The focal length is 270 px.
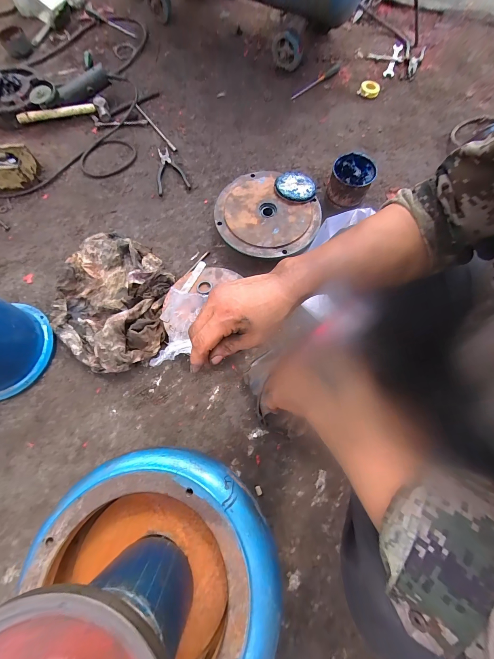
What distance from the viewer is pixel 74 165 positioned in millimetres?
929

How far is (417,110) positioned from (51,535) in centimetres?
145.7

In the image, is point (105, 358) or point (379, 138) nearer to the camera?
point (105, 358)

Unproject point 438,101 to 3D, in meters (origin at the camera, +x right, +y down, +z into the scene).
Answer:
(0.654, -0.780, 0.918)

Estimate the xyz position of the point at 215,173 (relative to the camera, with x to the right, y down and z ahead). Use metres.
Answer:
(-0.102, -0.501, 0.859)

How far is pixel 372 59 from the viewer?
940mm

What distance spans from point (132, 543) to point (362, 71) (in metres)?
1.467

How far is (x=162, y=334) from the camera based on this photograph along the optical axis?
0.681 m

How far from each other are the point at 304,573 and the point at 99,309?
2.440 ft

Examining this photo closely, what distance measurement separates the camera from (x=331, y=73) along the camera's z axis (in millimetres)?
933

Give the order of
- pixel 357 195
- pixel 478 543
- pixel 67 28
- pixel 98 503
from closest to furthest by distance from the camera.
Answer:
pixel 478 543, pixel 98 503, pixel 357 195, pixel 67 28

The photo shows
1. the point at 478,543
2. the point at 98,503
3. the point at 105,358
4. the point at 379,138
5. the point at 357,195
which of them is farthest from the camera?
the point at 379,138

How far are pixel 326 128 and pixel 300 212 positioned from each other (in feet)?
1.275

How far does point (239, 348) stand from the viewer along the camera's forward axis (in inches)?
12.55

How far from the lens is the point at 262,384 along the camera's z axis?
1.889ft

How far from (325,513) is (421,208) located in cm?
58.7

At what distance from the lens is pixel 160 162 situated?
873mm

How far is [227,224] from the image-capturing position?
732 mm

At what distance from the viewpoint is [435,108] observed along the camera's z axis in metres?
0.909

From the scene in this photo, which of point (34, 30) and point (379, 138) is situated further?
point (34, 30)

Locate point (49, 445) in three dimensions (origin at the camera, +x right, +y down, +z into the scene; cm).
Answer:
(-45.6, 26.8, 61.7)

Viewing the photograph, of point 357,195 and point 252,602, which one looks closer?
point 252,602

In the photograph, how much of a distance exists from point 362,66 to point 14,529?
5.409 ft
